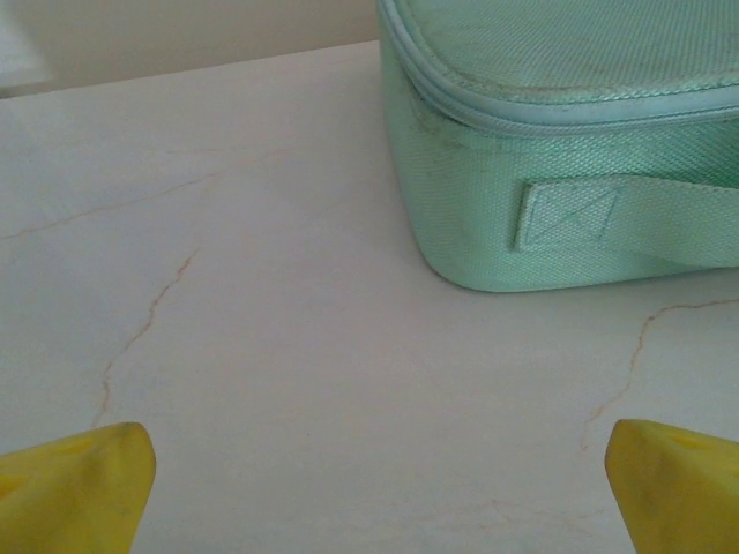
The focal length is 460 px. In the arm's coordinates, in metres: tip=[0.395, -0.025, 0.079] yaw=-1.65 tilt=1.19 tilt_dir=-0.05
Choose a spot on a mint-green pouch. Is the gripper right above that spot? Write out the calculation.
Mint-green pouch: pixel (554, 139)
Going straight down, the gripper lands at: (396, 524)
Offset right in the image ~ 0.056 m
Offset up in the image ~ 0.084 m
Image right, in the arm's axes = (cos(yaw), sin(yaw)) = (cos(-1.65), sin(-1.65)) = (-0.079, -0.997)
Image up, in the arm's axes = (-sin(yaw), cos(yaw)) = (0.997, -0.079)
Move = offset right * image right + offset up * image up = 0.056 * (-0.079, -0.997) + 0.084 * (0.997, -0.079) = (0.079, -0.062) m
Goal = tip + move = (0.395, -0.025) + (0.079, -0.062) = (0.474, -0.087) m
Length of the move = sqrt(0.079**2 + (-0.062)**2) = 0.100 m
Lined up (within 0.02 m)? 0.100 >= 0.02, so no
